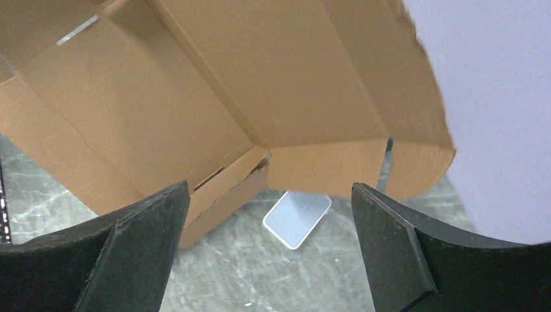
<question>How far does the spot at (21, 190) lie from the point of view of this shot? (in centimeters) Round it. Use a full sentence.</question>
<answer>The estimated depth of the spot at (21, 190) from the camera is 42 cm.</answer>
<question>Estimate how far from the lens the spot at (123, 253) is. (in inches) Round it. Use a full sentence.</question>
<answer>The estimated depth of the spot at (123, 253) from the camera is 3 in.</answer>
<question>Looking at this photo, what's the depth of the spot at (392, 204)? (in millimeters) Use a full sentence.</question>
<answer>Measured from the camera, the spot at (392, 204) is 107 mm away.</answer>
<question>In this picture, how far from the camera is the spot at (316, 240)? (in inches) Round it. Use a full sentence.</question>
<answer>Looking through the camera, the spot at (316, 240) is about 18 in away.</answer>
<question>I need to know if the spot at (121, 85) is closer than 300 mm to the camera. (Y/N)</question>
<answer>N.</answer>
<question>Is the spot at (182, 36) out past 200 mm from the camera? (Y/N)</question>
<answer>Y.</answer>
